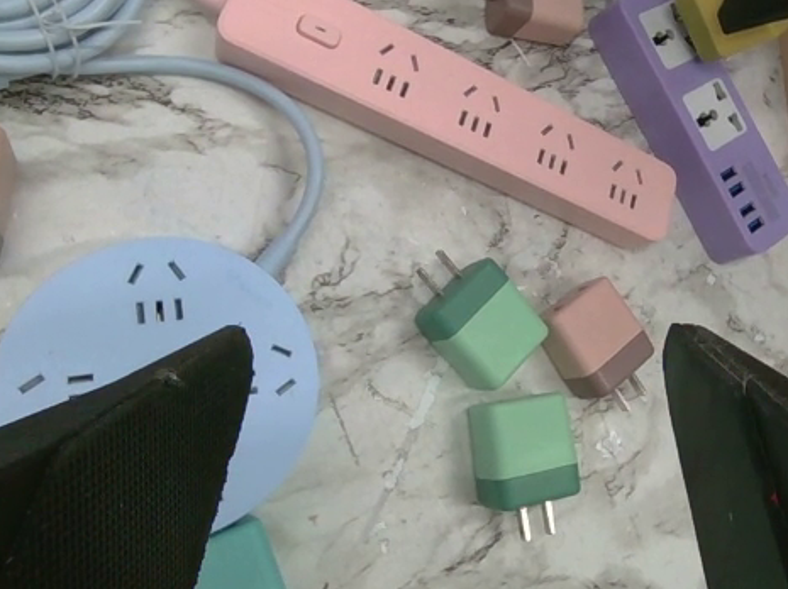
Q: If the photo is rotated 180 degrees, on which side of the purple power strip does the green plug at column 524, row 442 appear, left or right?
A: Right.
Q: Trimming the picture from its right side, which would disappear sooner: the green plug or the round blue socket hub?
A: The green plug.
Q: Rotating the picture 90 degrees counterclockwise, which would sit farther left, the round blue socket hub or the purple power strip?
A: The purple power strip.
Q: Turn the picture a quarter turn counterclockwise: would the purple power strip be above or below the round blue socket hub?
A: Above.
